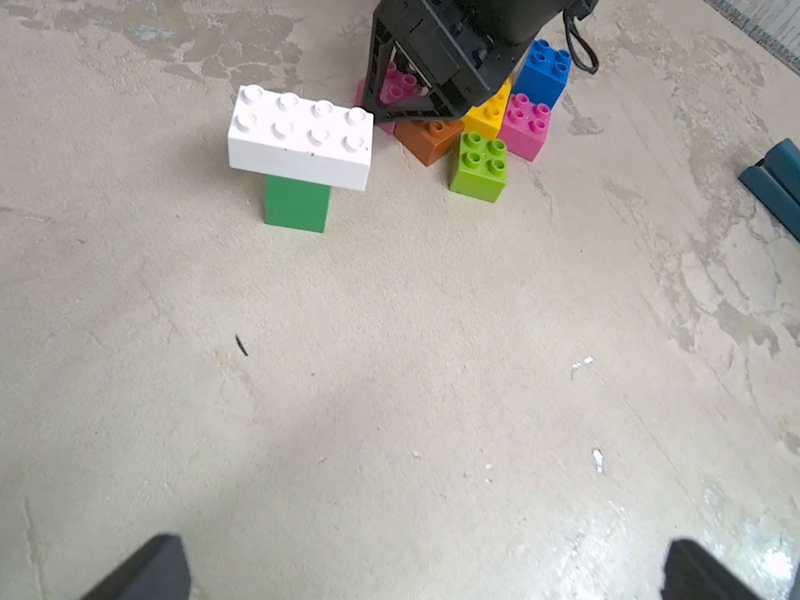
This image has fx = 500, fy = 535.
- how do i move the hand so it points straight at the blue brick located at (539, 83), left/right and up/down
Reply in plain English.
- The planar move that aligns the end effector with the blue brick located at (539, 83) is 7.4 cm right and 4.7 cm up.
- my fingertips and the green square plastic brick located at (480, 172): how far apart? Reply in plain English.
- Right now, the green square plastic brick located at (480, 172) is 23.9 cm from the gripper tips.
